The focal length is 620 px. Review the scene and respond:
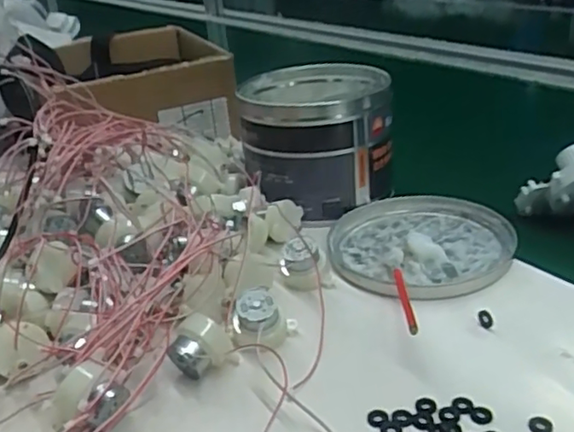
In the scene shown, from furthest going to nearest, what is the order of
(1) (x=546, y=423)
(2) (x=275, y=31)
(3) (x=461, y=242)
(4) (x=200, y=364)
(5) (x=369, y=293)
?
(2) (x=275, y=31)
(3) (x=461, y=242)
(5) (x=369, y=293)
(4) (x=200, y=364)
(1) (x=546, y=423)

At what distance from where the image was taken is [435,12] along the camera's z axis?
5.534ft

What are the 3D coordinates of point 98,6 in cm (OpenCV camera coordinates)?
(-71.5, -79.5, 234.6)

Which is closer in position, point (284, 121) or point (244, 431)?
point (244, 431)

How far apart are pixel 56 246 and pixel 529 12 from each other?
55.17 inches

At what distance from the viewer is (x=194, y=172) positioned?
472mm

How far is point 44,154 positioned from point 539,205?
36.2 centimetres

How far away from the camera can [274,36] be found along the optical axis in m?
1.492

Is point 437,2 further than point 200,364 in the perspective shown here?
Yes

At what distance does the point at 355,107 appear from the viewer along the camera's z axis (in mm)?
464

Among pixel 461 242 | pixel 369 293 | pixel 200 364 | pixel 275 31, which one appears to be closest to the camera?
pixel 200 364

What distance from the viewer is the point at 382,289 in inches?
16.00

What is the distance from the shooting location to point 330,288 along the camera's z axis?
41.6 centimetres

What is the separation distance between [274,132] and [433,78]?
642 millimetres

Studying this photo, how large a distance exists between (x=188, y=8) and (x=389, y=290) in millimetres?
1823

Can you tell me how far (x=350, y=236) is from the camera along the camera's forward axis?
478 mm

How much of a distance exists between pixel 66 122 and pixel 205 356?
23.3cm

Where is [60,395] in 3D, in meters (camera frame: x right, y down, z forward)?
(-0.114, 0.091, 0.311)

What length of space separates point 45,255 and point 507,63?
0.799 metres

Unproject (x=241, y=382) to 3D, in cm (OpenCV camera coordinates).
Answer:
(-2.5, 9.3, 34.6)

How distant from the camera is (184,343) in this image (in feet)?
1.099

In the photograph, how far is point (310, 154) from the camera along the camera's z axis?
0.479 metres

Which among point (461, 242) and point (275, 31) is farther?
point (275, 31)
